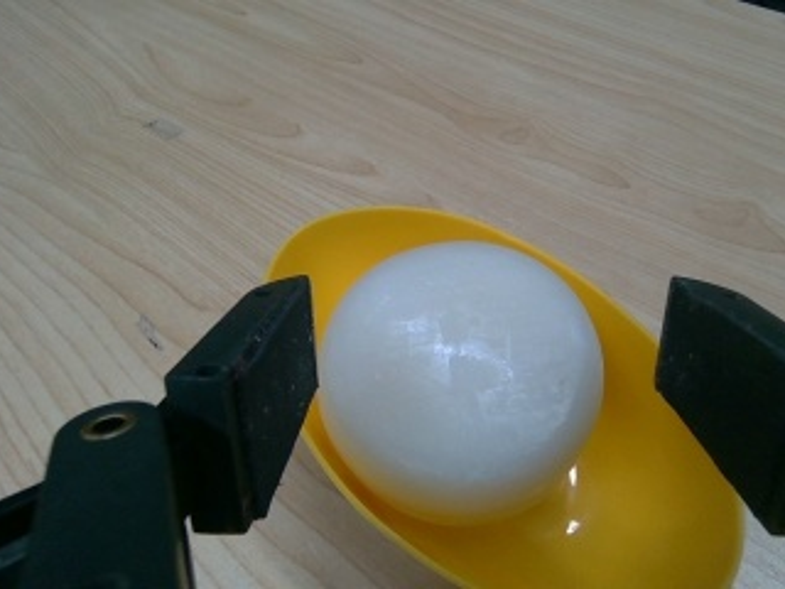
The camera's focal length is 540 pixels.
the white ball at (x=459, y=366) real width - 62 millimeters
